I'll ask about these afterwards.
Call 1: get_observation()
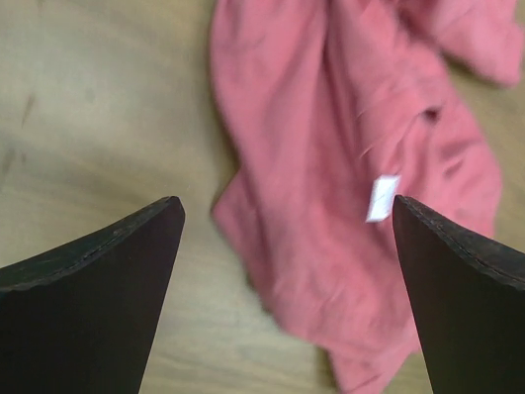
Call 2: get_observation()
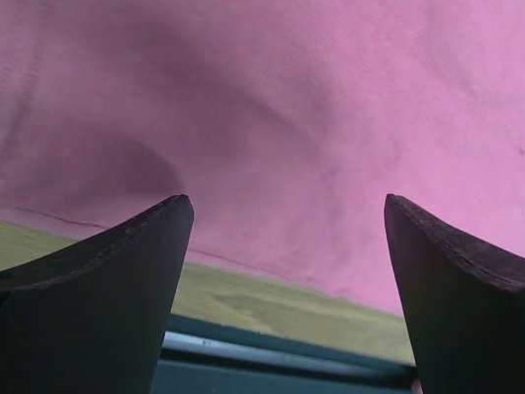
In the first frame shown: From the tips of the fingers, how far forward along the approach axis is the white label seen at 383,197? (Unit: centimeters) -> 4.4 cm
